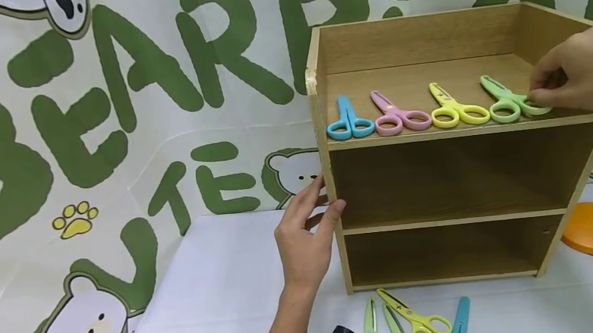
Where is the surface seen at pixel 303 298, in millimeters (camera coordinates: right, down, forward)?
(8, 165, 386)

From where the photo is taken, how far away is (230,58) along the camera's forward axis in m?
0.614

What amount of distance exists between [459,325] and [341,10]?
0.545 metres

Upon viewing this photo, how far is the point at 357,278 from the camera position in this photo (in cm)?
62.2

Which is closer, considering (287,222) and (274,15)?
(287,222)

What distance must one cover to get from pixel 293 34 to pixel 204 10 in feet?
0.439

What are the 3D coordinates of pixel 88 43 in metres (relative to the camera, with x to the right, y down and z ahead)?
(-0.265, -0.174, 0.515)

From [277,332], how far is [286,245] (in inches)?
4.13

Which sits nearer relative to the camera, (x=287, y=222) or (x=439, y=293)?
(x=287, y=222)

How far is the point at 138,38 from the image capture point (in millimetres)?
608

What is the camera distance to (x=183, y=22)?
594 millimetres

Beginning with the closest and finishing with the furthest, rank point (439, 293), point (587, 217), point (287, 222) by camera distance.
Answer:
point (287, 222) < point (439, 293) < point (587, 217)

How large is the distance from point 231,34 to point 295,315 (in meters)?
0.473

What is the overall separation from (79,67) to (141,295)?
41.4 cm

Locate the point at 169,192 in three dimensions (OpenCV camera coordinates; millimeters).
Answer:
(-239, 58, 705)

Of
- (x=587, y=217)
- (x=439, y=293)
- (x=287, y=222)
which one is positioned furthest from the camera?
(x=587, y=217)

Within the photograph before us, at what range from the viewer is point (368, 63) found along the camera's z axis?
0.575 m

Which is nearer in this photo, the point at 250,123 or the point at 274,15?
the point at 274,15

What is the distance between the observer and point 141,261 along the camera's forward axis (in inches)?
26.17

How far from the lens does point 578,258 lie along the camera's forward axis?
0.528 metres

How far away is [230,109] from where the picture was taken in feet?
2.249

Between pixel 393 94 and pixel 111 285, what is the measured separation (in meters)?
0.547

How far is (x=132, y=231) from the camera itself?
62.9cm
